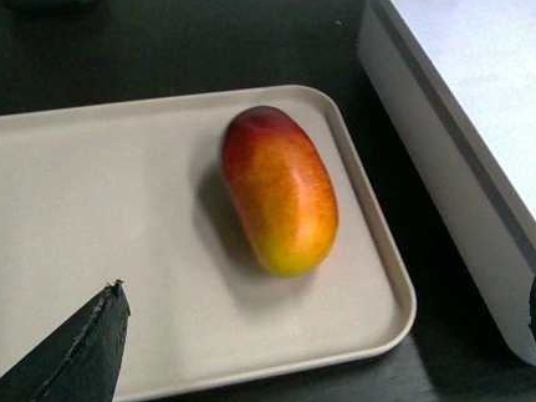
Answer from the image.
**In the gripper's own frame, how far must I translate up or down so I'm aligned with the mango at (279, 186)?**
Move 7.1 cm down.

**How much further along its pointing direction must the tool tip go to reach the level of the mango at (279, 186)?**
The mango at (279, 186): 15.6 cm.

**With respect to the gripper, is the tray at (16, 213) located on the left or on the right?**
That's left.

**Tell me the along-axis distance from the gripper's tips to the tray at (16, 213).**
18.9 cm in the pointing direction.

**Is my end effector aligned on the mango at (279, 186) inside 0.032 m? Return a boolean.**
False

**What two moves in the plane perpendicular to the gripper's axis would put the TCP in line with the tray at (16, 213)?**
You'd move 17.8 cm left and 11.2 cm down.

